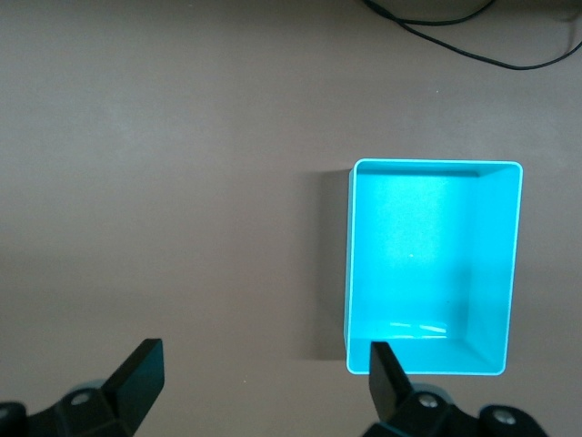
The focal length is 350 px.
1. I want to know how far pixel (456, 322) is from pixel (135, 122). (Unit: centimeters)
approx. 65.9 cm
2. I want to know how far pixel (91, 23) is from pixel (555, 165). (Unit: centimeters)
approx. 81.7 cm
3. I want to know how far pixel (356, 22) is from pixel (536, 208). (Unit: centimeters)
approx. 44.6 cm
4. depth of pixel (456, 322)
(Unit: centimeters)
approx. 62.9 cm
